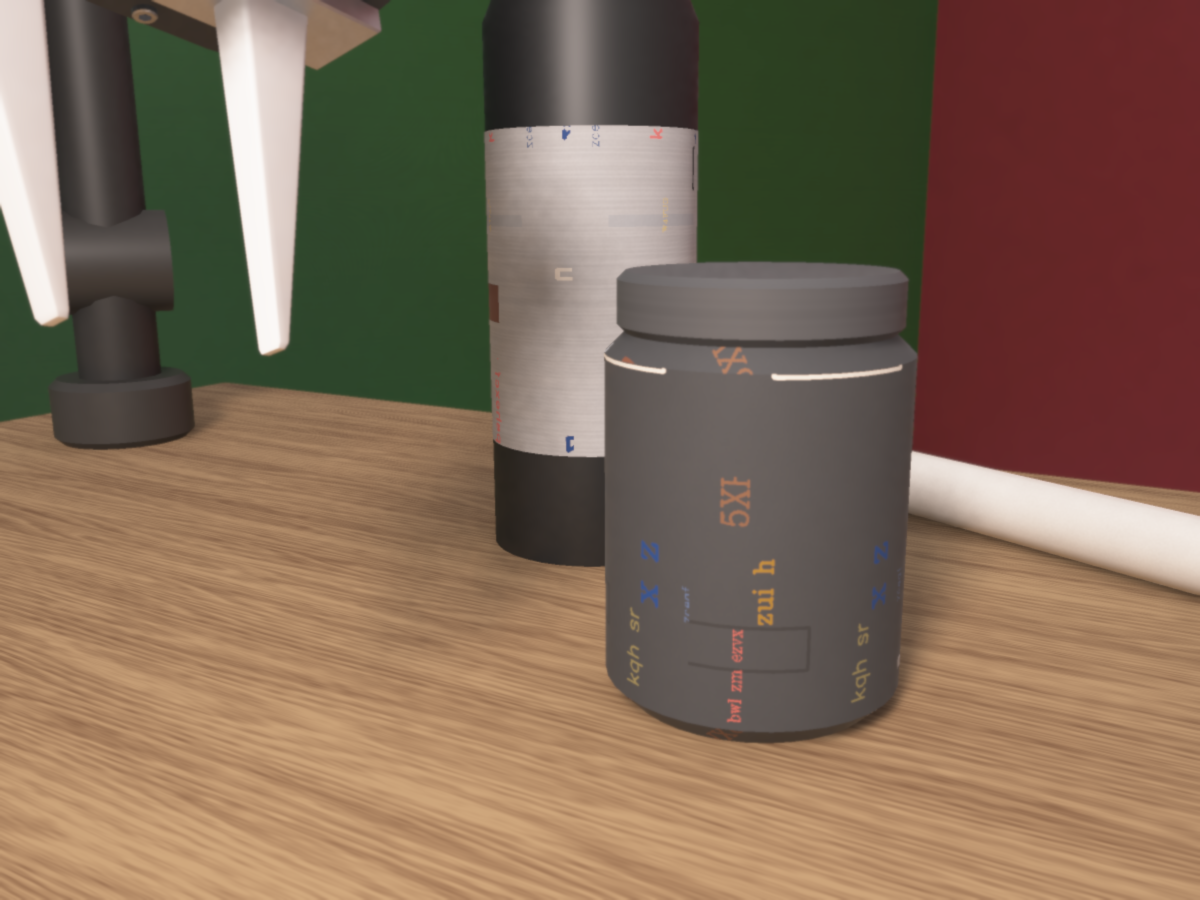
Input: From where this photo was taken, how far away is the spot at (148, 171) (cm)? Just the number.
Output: 232.6
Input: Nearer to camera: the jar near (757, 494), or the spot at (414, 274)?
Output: jar near (757, 494)
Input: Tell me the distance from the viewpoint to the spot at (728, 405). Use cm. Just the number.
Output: 23.9
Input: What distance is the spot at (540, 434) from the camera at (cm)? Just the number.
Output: 38.3
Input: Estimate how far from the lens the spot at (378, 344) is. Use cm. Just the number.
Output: 265.2
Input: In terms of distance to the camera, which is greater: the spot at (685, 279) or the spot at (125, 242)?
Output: spot at (125, 242)
